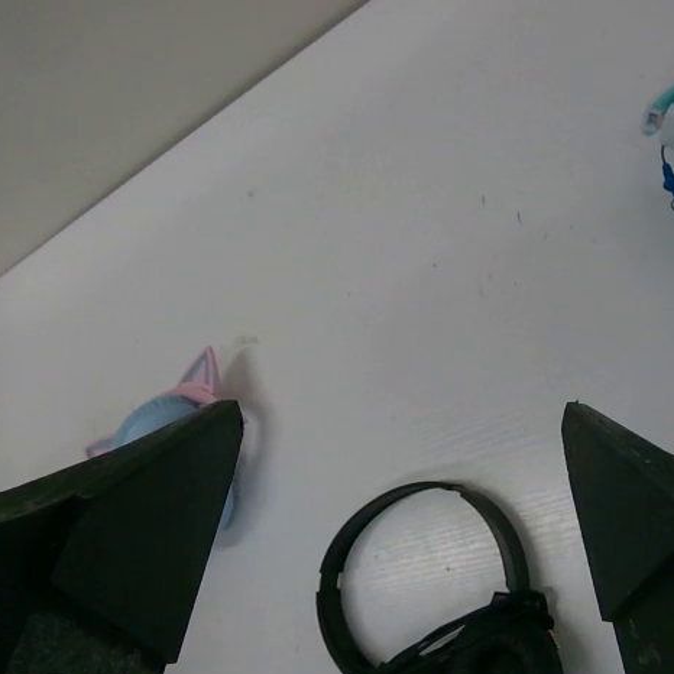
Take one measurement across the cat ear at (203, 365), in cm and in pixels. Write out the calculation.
Physical span ~ 3.8 cm
Edge pixels: (198, 387), (208, 348)
Apparent span = sqrt((208 - 198)**2 + (387 - 348)**2) = 40 px
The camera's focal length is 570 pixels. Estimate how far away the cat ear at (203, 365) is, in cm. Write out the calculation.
Depth = focal length * physical span / apparent span = 570 * 3.8 / 40 = 54.1 cm
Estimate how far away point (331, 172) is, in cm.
55.4
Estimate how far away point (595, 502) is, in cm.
12.3
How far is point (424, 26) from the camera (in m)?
0.545
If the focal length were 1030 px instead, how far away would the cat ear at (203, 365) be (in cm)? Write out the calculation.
Depth = focal length * physical span / apparent span = 1030 * 3.8 / 40 = 97.8 cm
